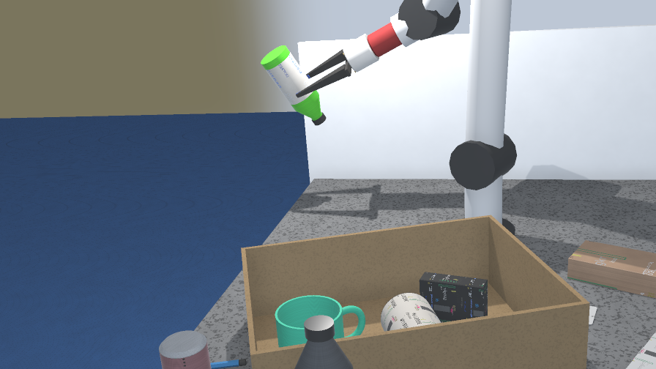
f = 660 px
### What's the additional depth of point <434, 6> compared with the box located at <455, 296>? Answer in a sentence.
The depth of point <434, 6> exceeds that of the box located at <455, 296> by 0.284 m.

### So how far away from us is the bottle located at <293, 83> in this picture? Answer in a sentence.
Seen from the camera, the bottle located at <293, 83> lies at a depth of 1.380 m.

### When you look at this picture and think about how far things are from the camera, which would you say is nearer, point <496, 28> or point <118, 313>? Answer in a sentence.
Between point <496, 28> and point <118, 313>, the one closer to the camera is point <496, 28>.

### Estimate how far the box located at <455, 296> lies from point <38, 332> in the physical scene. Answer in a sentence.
A straight line from point <38, 332> to the box located at <455, 296> would be 1.899 m long.

